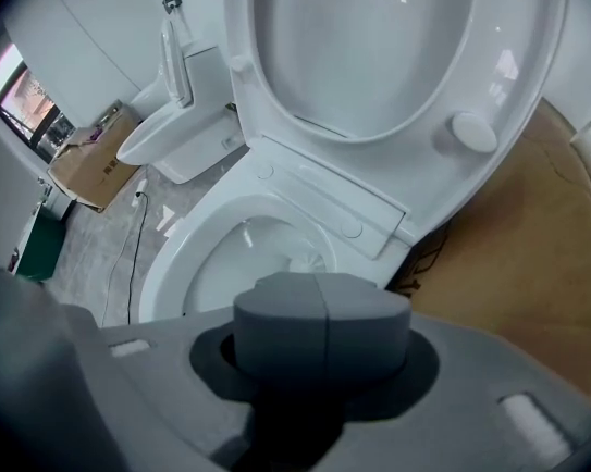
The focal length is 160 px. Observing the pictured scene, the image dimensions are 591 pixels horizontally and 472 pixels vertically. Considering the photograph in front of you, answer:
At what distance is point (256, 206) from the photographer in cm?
34.3

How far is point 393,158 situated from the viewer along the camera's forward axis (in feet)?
0.503

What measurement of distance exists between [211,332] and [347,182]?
0.801 ft

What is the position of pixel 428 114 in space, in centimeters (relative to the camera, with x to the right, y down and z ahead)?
(11.1, -10.1, 9.0)

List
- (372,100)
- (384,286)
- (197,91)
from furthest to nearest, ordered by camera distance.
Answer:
(197,91) → (384,286) → (372,100)

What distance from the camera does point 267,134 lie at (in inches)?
11.15

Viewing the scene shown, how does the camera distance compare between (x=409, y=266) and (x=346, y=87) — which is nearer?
(x=346, y=87)

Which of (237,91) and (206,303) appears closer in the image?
(237,91)

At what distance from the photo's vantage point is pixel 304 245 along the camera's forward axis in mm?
413

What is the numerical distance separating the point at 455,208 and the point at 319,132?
18.0 cm

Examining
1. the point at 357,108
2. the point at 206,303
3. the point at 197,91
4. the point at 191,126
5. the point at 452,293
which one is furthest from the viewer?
the point at 191,126

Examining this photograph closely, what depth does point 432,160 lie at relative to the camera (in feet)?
0.403

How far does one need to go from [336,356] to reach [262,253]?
41.9cm

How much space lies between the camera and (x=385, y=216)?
214 millimetres

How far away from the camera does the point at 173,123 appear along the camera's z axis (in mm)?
603

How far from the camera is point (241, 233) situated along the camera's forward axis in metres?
0.394

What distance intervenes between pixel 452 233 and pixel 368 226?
0.124 metres

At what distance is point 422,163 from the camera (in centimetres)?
13.3

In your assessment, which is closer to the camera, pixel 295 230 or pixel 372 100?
pixel 372 100

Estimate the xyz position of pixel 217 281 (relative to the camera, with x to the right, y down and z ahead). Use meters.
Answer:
(-0.201, 0.118, 0.402)

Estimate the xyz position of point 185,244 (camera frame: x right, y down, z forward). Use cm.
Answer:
(-21.6, 2.0, 29.6)

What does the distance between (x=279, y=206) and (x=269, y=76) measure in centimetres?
22.1

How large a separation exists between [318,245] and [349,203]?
0.100 metres
